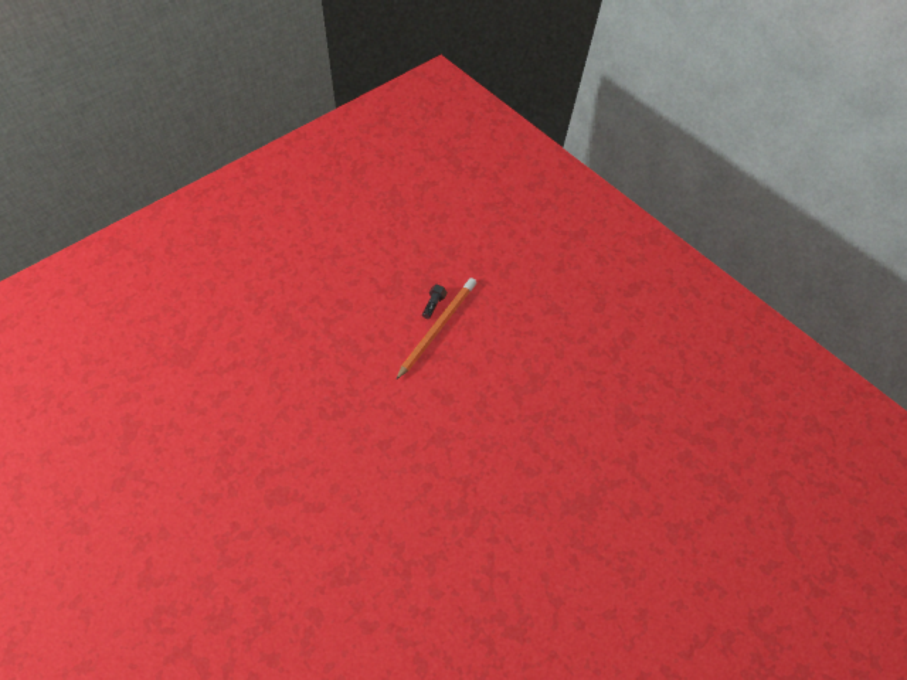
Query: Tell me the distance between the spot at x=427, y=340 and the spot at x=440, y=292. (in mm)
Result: ~44 millimetres
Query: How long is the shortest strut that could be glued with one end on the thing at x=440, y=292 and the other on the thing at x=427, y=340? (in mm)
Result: ~5 millimetres
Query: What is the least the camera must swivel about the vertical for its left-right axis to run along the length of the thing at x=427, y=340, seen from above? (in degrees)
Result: ~57 degrees
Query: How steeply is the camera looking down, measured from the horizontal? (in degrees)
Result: ~59 degrees
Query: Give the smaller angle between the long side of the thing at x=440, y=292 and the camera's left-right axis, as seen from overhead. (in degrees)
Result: ~68 degrees
